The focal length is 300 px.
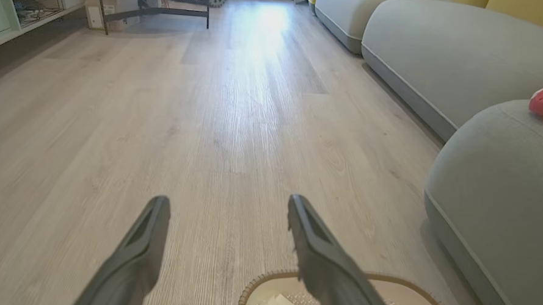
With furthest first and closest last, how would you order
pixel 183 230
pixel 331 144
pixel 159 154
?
pixel 331 144 > pixel 159 154 > pixel 183 230

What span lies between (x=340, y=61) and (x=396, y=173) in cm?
106.4

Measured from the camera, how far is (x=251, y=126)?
1.115m

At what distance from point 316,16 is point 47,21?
2.180m

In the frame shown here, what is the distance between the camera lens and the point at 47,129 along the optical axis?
0.959m

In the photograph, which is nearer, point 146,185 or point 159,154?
point 146,185

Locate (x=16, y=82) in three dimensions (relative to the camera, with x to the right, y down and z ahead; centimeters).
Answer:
(-116.7, -32.6, 123.7)

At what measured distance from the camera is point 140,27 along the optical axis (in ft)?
7.004

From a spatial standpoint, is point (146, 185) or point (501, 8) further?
point (501, 8)

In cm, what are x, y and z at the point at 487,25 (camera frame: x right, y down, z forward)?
(76.0, -45.1, 114.2)

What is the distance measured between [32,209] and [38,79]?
0.923 m

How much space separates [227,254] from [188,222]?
13.3 cm

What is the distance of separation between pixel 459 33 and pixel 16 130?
1554mm

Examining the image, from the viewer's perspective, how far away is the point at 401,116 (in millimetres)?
1300

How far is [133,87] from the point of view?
51.08 inches

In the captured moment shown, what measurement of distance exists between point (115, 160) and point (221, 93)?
60.8cm

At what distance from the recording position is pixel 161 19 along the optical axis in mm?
2369

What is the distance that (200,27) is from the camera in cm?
223.5

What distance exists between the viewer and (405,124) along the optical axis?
1.247 m

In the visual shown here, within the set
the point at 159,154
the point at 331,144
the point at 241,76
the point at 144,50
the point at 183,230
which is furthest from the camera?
the point at 144,50

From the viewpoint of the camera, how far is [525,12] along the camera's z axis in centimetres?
146.3

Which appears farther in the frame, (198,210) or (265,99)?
(265,99)

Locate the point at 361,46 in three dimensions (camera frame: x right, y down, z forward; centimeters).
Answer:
(52.7, -63.1, 186.7)
